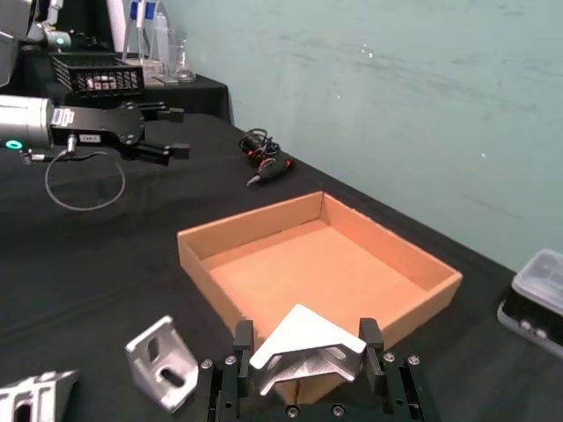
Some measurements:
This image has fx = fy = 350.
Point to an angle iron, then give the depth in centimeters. <303, 352>, 14.8 centimeters
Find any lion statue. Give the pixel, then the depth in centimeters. I'd need a view that shows the lion statue, and this one doesn't.
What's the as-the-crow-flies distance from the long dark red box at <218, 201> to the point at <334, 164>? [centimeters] I can't spot any long dark red box.
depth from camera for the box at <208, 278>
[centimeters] 30.6 centimeters.
